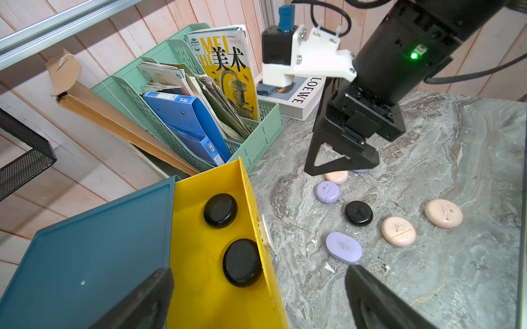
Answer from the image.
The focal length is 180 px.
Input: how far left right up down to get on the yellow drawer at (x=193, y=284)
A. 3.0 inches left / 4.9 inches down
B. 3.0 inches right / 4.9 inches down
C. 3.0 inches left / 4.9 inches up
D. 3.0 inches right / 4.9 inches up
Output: A
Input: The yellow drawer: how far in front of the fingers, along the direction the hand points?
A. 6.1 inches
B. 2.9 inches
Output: B
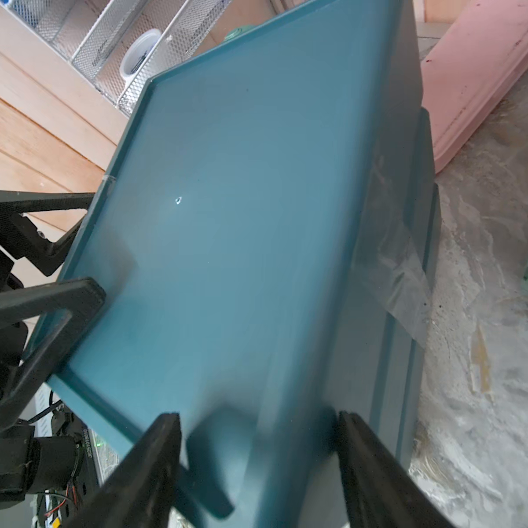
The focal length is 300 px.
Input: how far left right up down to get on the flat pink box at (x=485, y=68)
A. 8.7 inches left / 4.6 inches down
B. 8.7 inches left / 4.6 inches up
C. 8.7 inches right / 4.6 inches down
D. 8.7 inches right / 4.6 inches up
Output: D
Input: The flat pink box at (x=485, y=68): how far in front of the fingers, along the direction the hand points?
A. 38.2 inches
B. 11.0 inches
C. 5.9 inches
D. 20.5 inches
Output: B
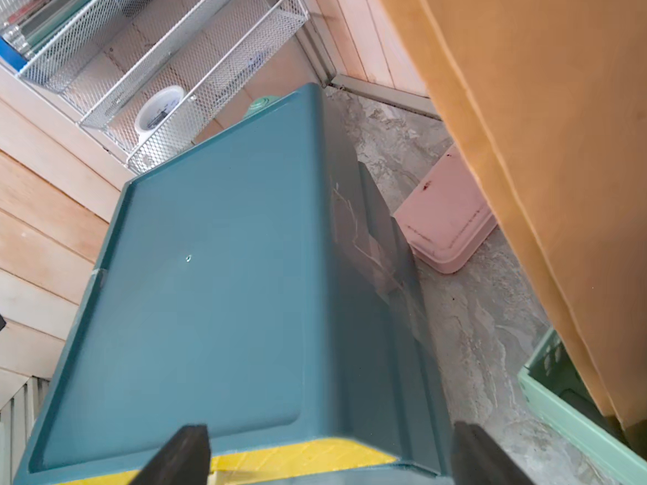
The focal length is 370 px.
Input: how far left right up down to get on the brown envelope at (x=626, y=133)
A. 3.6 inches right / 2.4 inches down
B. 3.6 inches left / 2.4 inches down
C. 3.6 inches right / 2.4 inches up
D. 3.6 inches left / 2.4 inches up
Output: C
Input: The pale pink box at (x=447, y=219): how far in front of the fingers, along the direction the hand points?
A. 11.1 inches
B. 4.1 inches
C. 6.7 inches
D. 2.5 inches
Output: A
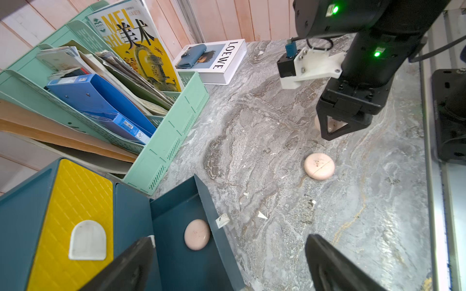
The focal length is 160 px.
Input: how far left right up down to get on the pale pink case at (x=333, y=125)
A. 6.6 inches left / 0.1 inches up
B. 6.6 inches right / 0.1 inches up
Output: B
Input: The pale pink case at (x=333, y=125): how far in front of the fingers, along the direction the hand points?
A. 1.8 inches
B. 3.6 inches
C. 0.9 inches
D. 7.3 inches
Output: D
